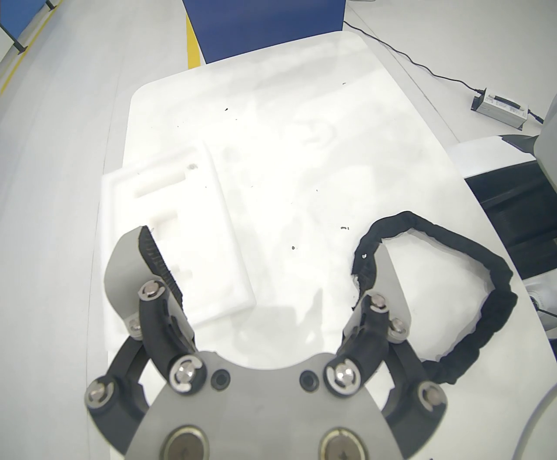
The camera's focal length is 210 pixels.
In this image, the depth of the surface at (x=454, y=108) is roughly 110.1 centimetres.
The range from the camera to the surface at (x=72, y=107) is 156.2 centimetres.
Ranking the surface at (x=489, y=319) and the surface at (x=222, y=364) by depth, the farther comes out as the surface at (x=489, y=319).
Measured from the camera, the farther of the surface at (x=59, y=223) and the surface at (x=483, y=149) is the surface at (x=59, y=223).
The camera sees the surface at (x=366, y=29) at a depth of 142.9 centimetres.
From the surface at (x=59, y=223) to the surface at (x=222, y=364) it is 162.9 centimetres.
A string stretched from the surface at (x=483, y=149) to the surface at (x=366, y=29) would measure 148.1 centimetres.
